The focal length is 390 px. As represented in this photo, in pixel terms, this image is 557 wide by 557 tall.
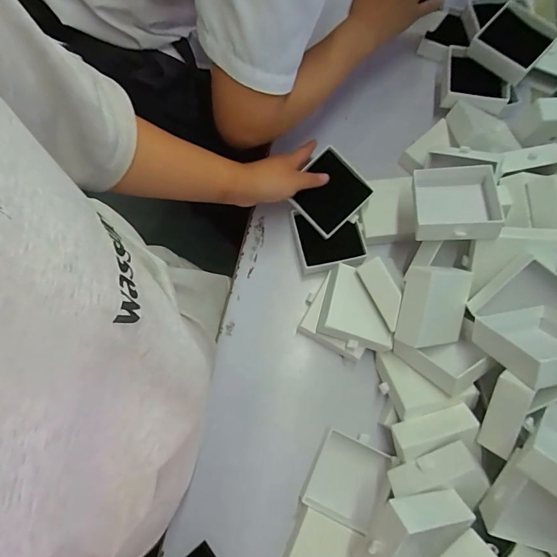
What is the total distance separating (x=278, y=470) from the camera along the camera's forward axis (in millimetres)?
507

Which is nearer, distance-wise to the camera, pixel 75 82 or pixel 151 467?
pixel 151 467

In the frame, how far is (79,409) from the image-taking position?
0.641 ft

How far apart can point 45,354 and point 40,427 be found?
0.033m

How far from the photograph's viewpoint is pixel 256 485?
1.682 feet

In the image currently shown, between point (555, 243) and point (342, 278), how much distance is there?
0.778ft

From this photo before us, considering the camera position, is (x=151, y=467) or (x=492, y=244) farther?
(x=492, y=244)

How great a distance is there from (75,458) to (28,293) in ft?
0.290

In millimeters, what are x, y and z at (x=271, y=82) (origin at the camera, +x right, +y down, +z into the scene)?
(-8, -202, 396)

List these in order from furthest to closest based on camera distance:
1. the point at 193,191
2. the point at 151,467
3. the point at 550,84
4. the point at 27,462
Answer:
the point at 550,84
the point at 193,191
the point at 151,467
the point at 27,462

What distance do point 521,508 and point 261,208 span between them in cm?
47.4

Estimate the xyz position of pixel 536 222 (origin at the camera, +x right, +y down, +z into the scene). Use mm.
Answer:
(313, -69, 470)

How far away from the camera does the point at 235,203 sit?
1.542ft

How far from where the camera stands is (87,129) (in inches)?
12.66

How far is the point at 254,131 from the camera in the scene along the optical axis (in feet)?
1.433

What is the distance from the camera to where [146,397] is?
0.248 meters

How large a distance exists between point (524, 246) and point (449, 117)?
0.909 ft

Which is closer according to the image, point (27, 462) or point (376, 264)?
point (27, 462)

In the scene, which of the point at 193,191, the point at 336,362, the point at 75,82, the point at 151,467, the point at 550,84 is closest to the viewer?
the point at 151,467

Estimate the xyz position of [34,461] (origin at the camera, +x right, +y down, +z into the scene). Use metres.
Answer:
(-0.109, 0.082, 0.173)

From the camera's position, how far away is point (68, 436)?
7.51 inches

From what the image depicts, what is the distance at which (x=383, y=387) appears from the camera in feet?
1.572

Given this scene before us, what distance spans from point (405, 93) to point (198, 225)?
29.62 inches
